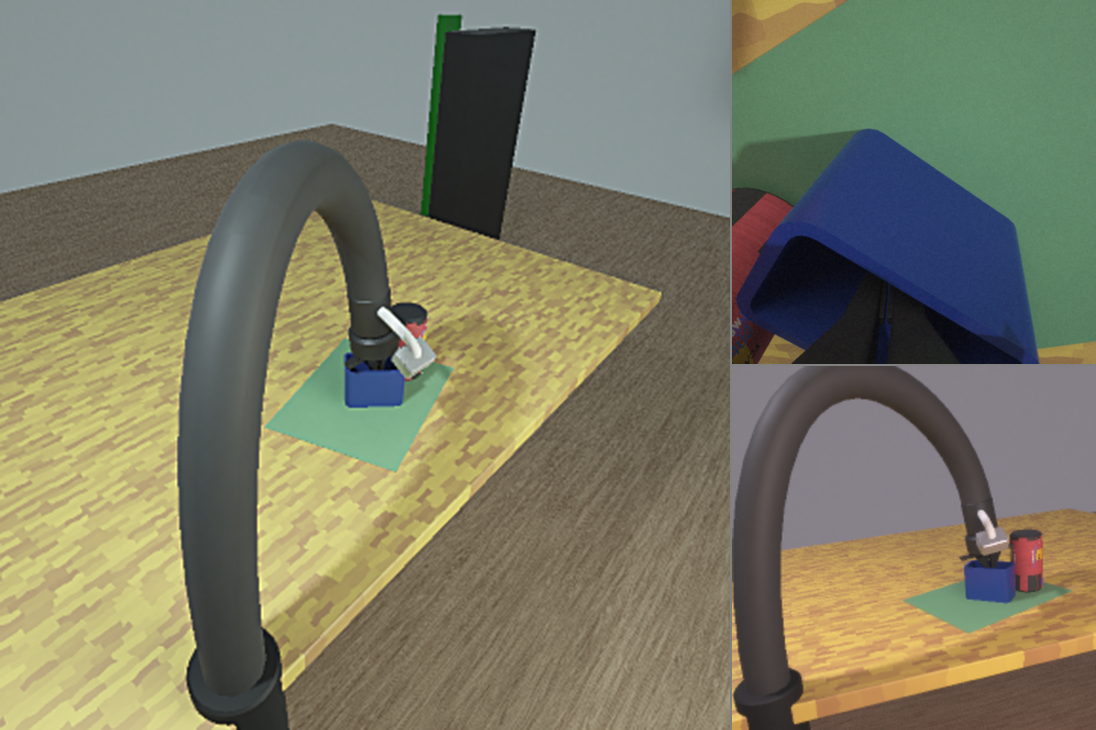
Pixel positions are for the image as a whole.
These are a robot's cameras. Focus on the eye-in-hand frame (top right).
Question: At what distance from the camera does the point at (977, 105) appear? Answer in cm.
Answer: Approximately 13.2cm.

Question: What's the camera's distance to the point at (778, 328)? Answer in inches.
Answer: Approximately 4.5in.

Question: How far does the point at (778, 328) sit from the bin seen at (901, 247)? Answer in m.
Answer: Approximately 0.056m.

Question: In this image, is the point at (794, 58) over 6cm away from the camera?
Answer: Yes.

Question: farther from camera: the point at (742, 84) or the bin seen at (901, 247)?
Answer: The point at (742, 84).

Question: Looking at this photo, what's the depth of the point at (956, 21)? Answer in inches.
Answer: Approximately 4.7in.

